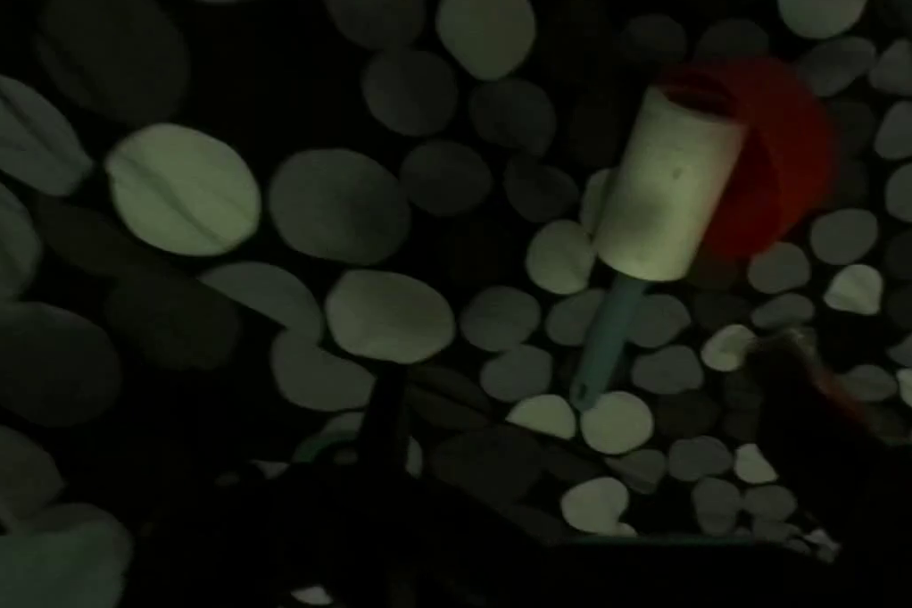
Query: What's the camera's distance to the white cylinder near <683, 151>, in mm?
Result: 353 millimeters
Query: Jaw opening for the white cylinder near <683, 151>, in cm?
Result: 5.8 centimeters
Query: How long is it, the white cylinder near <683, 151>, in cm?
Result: 9.9 centimeters
